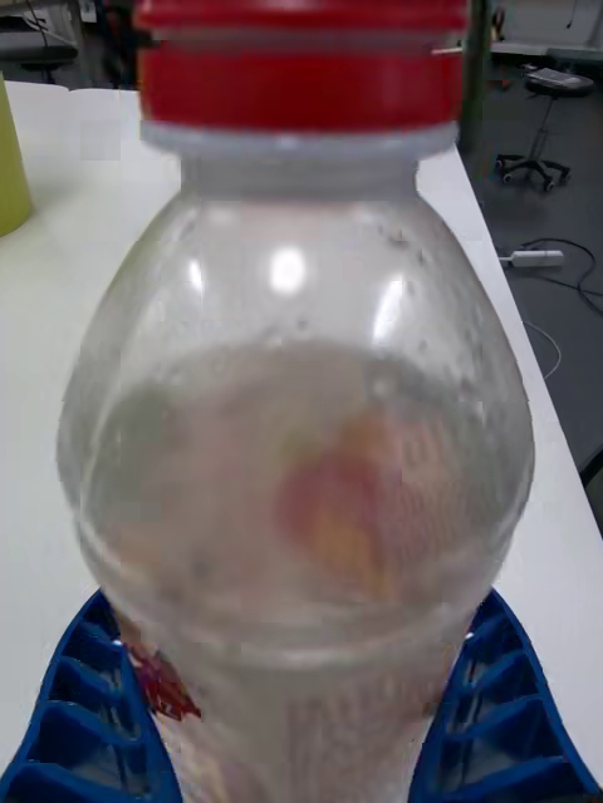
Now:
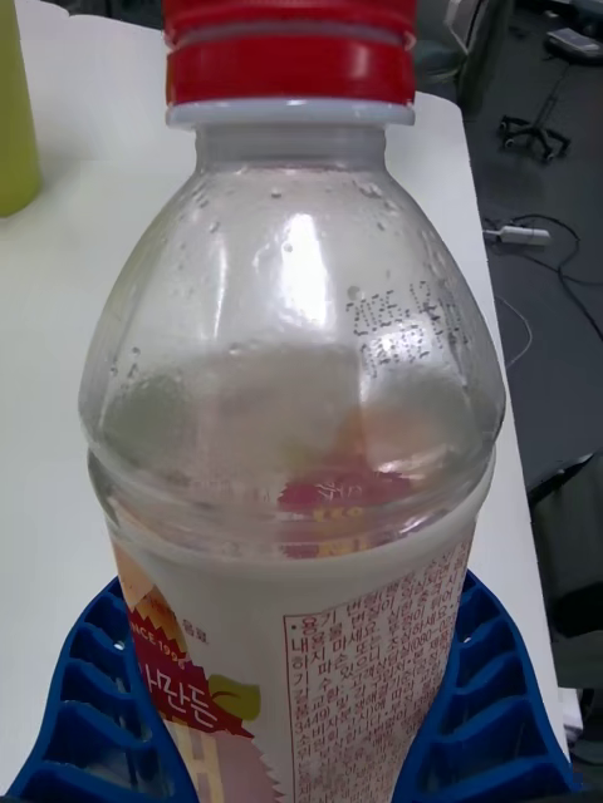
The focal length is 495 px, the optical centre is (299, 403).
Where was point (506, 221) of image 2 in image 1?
[516, 247]
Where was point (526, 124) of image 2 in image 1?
[521, 159]
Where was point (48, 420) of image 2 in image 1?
[21, 408]
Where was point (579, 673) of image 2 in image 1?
out of view
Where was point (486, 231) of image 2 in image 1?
[497, 259]
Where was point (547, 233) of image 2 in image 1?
[561, 254]
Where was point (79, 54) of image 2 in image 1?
[75, 114]
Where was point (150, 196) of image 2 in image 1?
[137, 210]
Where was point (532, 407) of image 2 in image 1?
[572, 423]
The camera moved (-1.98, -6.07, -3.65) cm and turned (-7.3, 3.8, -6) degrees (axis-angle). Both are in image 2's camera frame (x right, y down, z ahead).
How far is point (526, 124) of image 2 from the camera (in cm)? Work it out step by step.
Match in image 1: (521, 159)
Lens distortion: small
Without the rotation = (521, 159) rotated by (7.3, -3.8, 6) degrees = (525, 109)
Disparity in y = 109 − 124 = -15 px
Pixels from centre = 109 − 403 = -294 px
Depth = (focal length × move down − pixels from centre × move ahead) / disparity = (495 × (-6.07) − (-294) × (-3.65)) / (-15) = (-3004.65 − 1073.1) / (-15) = -4077.75 / (-15) = 271.9 cm
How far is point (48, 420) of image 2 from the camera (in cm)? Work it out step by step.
Match in image 1: (21, 408)
Lens distortion: small
Without the rotation = (21, 408) rotated by (7.3, -3.8, 6) degrees = (-23, 311)
Disparity in y = 311 − 420 = -109 px
Pixels from centre = 311 − 403 = -92 px
Depth = (focal length × move down − pixels from centre × move ahead) / disparity = (495 × (-6.07) − (-92) × (-3.65)) / (-109) = (-3004.65 − 335.8) / (-109) = -3340.45 / (-109) = 30.6 cm
